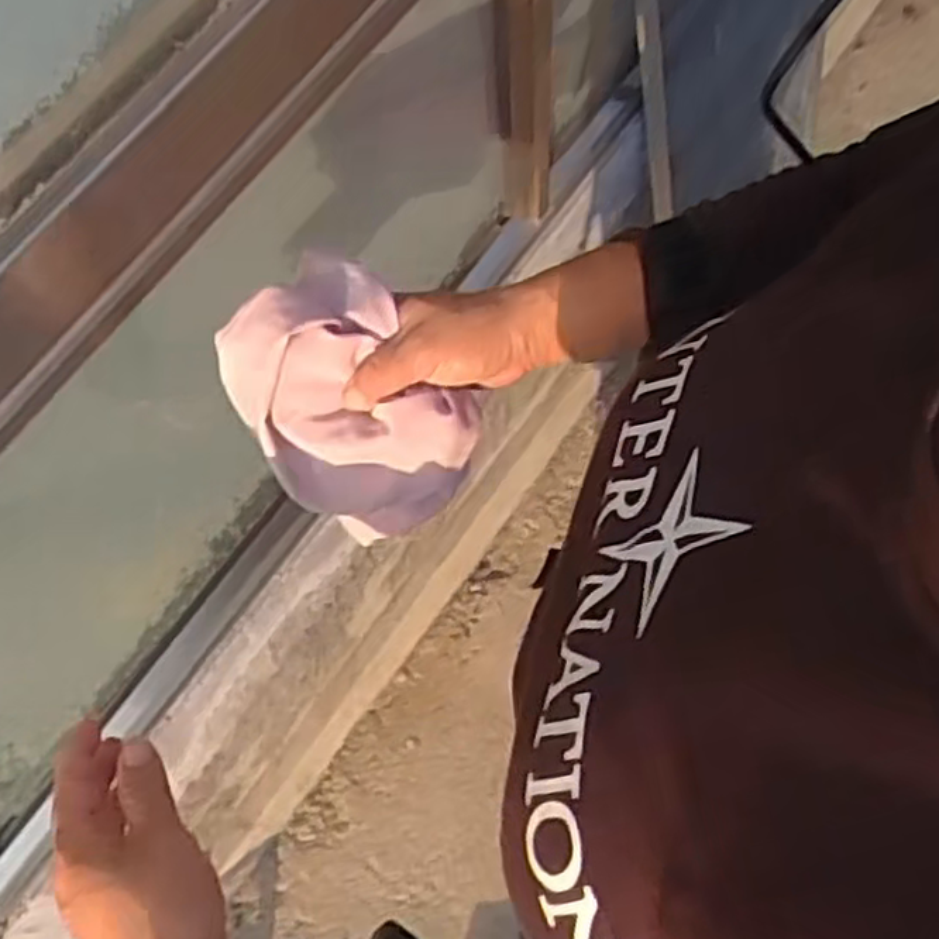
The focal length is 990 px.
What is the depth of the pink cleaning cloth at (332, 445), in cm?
54.9
